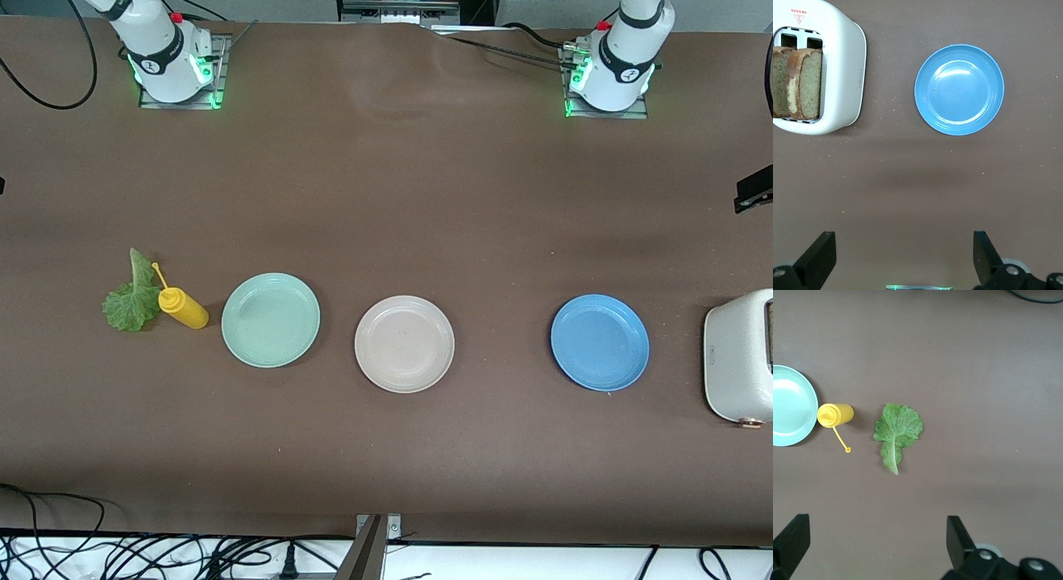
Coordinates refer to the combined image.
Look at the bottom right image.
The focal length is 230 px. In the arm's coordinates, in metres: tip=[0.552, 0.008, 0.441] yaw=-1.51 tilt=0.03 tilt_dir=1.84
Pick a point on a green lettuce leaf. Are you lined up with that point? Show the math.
Green lettuce leaf: at (897, 432)
Spot straight below the gripper: (894, 439)
Error right in the image ≈ 0.009 m
Error up in the image ≈ 0.017 m
Image right, in the arm's axes = (cos(yaw), sin(yaw)) = (cos(-1.51), sin(-1.51)) = (0.061, -0.998)
Image up, in the arm's axes = (-sin(yaw), cos(yaw)) = (0.998, 0.061)
Move = error right × image right + error up × image up = 0.009 × (0.061, -0.998) + 0.017 × (0.998, 0.061) = (0.018, -0.008) m
Target = tip + move = (0.552, 0.008) + (0.018, -0.008) = (0.570, 0.000) m
Length of the move = √(0.018² + (-0.008)²) = 0.01970 m
Lined up (within 0.02 m)? 0.01970 < 0.02, so yes
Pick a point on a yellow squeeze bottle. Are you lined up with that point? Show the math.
Yellow squeeze bottle: at (835, 415)
Spot straight below the gripper: (894, 439)
Error right in the image ≈ -0.108 m
Error up in the image ≈ 0.066 m
Image right, in the arm's axes = (cos(yaw), sin(yaw)) = (cos(-1.51), sin(-1.51)) = (0.061, -0.998)
Image up, in the arm's axes = (-sin(yaw), cos(yaw)) = (0.998, 0.061)
Move = error right × image right + error up × image up = -0.108 × (0.061, -0.998) + 0.066 × (0.998, 0.061) = (0.059, 0.112) m
Target = tip + move = (0.552, 0.008) + (0.059, 0.112) = (0.611, 0.120) m
Length of the move = √(0.059² + 0.112²) = 0.127 m
Lined up (within 0.02 m)? 0.127 ≥ 0.02, so no
